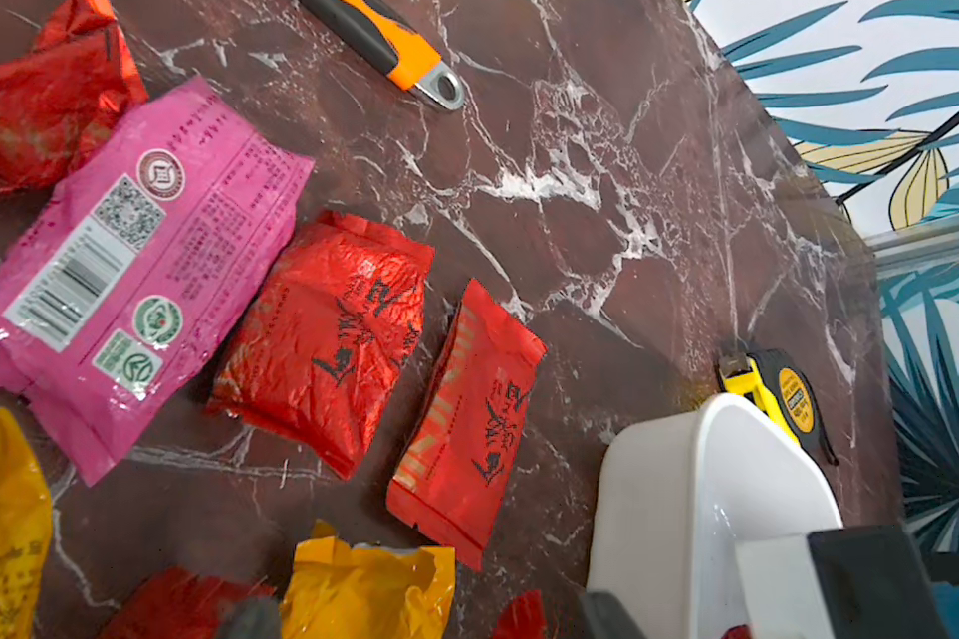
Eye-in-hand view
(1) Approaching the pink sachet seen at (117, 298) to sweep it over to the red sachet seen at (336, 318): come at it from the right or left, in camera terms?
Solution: left
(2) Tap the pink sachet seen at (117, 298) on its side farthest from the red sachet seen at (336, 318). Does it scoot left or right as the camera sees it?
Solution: right
